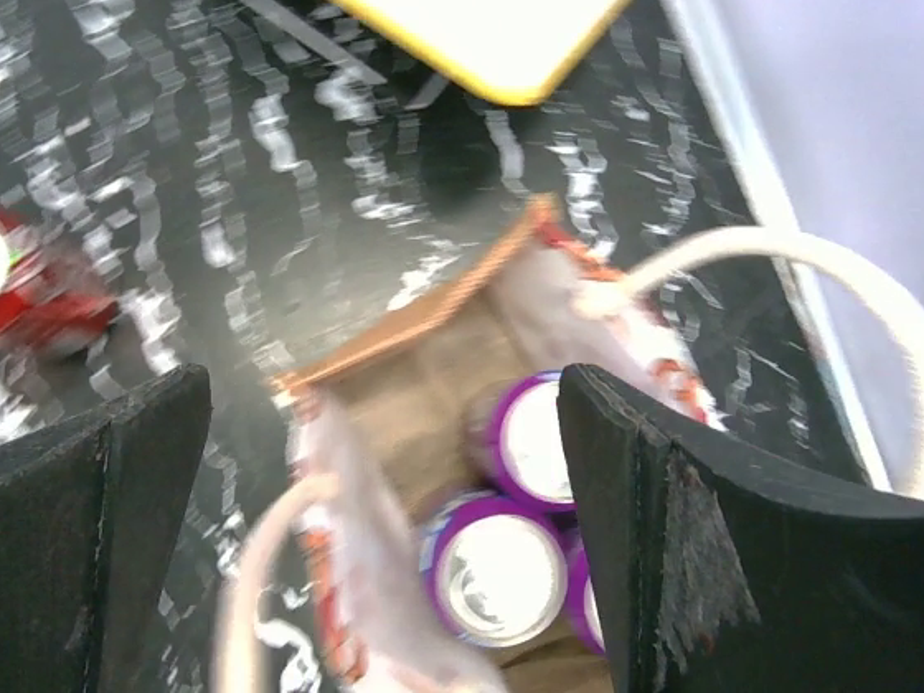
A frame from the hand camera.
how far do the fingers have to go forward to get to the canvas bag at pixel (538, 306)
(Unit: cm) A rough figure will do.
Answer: 13 cm
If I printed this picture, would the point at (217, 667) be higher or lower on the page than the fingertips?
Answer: Lower
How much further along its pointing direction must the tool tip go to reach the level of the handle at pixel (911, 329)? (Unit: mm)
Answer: 23 mm
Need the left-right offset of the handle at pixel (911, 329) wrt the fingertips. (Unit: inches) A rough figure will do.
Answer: Right by 6 in
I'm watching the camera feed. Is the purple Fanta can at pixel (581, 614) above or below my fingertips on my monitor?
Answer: Below
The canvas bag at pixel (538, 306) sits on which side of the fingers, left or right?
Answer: Right
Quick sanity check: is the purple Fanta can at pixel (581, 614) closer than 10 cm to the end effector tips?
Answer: No
